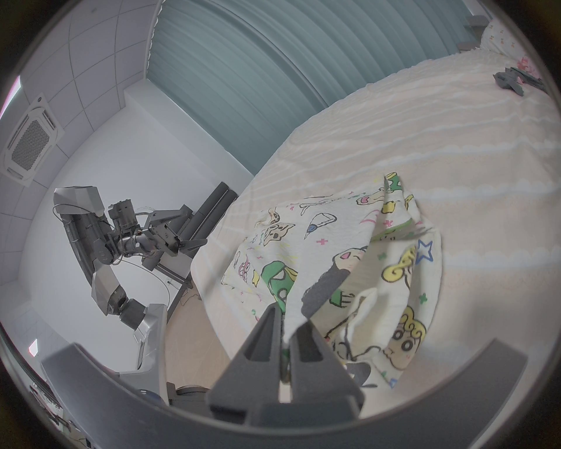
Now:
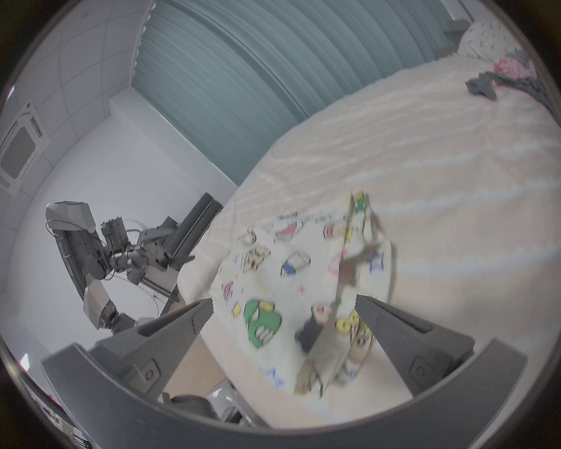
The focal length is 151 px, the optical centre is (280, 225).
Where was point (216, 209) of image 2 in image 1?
[231, 198]
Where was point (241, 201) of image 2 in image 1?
[258, 188]
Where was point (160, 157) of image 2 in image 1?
[177, 146]
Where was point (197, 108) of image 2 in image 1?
[213, 97]
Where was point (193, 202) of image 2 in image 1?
[209, 191]
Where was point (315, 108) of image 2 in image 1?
[335, 96]
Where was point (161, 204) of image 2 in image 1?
[177, 192]
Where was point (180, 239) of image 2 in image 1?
[195, 227]
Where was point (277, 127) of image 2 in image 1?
[296, 116]
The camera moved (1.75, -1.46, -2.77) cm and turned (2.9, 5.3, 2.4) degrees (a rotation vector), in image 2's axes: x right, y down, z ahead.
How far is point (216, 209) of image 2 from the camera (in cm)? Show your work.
In image 1: (231, 198)
Lens distortion: small
With the camera's turn undone = (231, 198) rotated by (-2.9, -5.3, -2.4) degrees = (215, 207)
Parallax in y = 207 − 209 = -2 px, too small to triangulate
Depth ≈ 221.4 cm
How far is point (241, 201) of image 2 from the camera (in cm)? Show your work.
In image 1: (258, 188)
Lens distortion: small
With the camera's turn undone = (258, 188) rotated by (-2.9, -5.3, -2.4) degrees = (242, 197)
Parallax in y = 197 − 201 = -4 px, too small to triangulate
Depth ≈ 72.1 cm
